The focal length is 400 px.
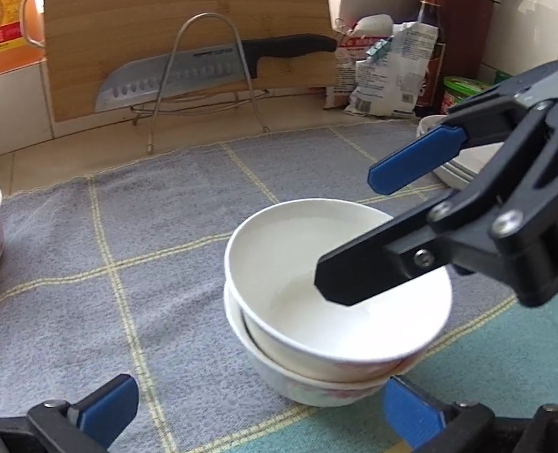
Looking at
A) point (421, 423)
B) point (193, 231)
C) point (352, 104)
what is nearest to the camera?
point (421, 423)

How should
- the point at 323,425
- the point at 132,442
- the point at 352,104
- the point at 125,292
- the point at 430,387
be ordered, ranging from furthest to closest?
1. the point at 352,104
2. the point at 125,292
3. the point at 430,387
4. the point at 323,425
5. the point at 132,442

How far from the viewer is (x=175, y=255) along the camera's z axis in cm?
29.2

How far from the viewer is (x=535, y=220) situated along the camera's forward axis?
6.6 centimetres

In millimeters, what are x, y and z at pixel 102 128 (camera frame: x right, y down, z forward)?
(-227, -134, 479)

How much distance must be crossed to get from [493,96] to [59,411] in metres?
0.224

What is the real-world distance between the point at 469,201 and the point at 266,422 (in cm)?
16.0

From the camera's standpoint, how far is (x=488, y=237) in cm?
8.1

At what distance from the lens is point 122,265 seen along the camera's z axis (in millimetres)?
278

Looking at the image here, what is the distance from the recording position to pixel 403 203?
0.379 metres

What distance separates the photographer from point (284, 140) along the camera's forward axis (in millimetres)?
467

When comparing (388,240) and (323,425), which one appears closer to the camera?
(388,240)

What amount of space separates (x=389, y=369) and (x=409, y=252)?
78 millimetres

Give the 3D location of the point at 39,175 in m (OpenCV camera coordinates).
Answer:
(-0.260, -0.065, 0.383)

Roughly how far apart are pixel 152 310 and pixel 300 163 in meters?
0.235

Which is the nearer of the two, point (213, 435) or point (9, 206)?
point (213, 435)

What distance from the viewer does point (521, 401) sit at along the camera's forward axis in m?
0.209

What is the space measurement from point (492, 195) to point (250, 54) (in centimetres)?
39.9

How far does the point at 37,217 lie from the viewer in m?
0.311

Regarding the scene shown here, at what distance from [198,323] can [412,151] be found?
0.163m

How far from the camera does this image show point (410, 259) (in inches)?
4.12

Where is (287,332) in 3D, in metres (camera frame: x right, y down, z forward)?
(0.005, 0.056, 0.209)

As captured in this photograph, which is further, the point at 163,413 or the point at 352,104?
the point at 352,104
